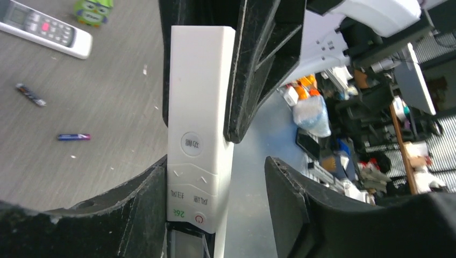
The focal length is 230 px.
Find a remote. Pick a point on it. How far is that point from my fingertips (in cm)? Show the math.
Where the fingertips would meet: pixel (222, 158), depth ≈ 14.9 cm
Remote: pixel (24, 22), depth ≈ 36.4 cm
Forward = object depth - fingertip depth = 36.4 - 14.9 = 21.5 cm
Right of the fingertips ≈ -31.8 cm
Down from the fingertips ≈ -18.7 cm
Distance = √(forward² + right² + down²) = √(21.5² + (-31.8)² + (-18.7)²) = 42.7 cm
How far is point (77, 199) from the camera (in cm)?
35.7
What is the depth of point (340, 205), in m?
0.06
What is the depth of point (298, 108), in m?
0.90
